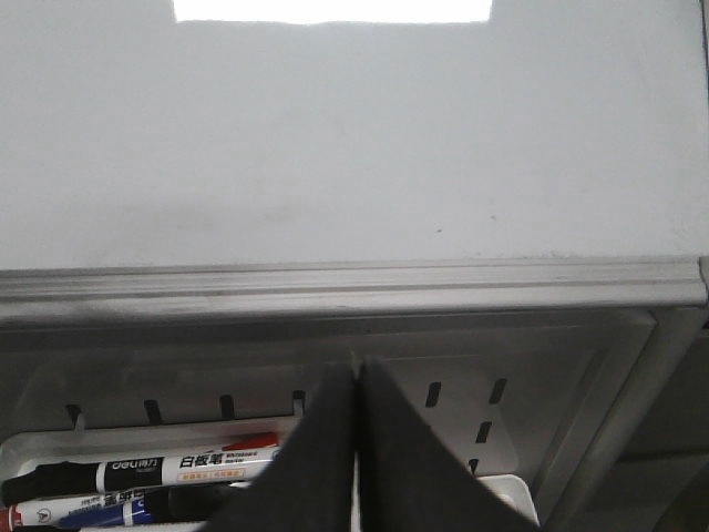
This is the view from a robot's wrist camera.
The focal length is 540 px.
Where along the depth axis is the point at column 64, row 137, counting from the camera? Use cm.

19.0

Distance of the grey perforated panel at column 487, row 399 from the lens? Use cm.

31.6

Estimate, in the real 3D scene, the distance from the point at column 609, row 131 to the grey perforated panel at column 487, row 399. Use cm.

17.0

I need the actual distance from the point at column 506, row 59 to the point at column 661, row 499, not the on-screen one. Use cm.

36.1

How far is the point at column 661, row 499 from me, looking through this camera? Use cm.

40.3

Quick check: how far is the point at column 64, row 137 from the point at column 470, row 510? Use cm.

18.5

